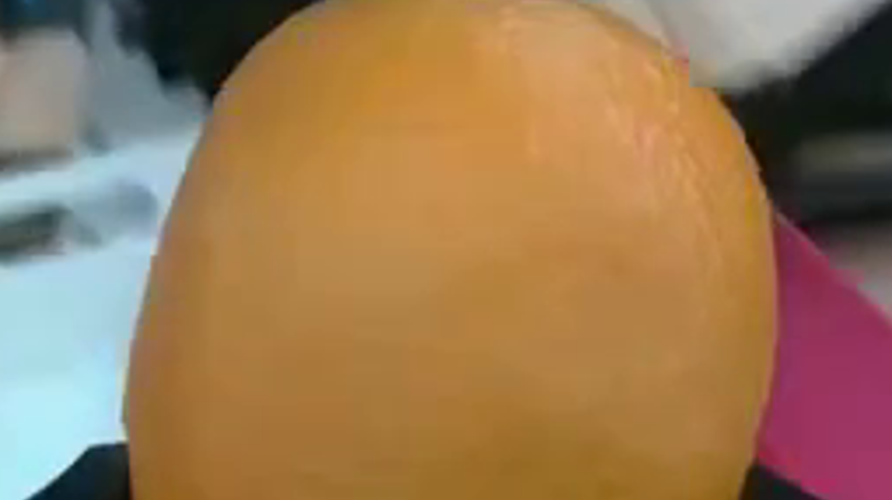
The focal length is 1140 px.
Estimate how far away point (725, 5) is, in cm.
53.8
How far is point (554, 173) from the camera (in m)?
0.079
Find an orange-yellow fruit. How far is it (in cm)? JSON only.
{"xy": [449, 379], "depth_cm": 7.8}
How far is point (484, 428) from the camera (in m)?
0.079
